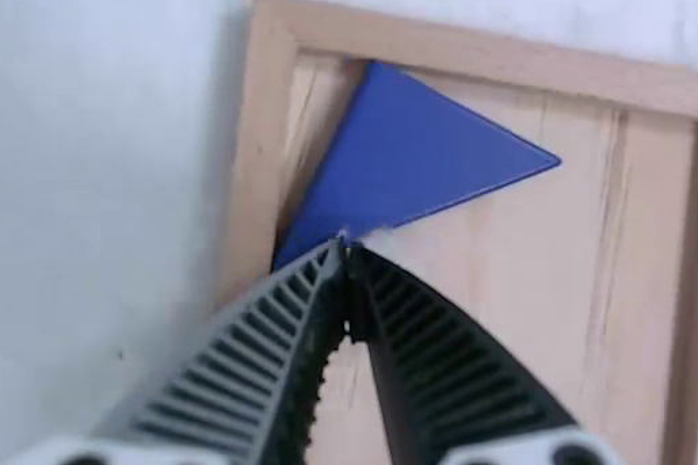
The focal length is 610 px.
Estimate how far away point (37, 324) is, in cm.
12.4
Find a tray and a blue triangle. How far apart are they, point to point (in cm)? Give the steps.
Tray: at (518, 60), depth ≈ 13.8 cm
Blue triangle: at (403, 157), depth ≈ 13.1 cm
Difference across the image ≈ 3.4 cm
Depth difference = 13.8 - 13.1 = 0.7 cm
Straight-line distance = √(difference across the image² + depth difference²) = √(3.4² + 0.7²) = 3.5 cm
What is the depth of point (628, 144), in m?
0.147
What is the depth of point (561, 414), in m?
0.082
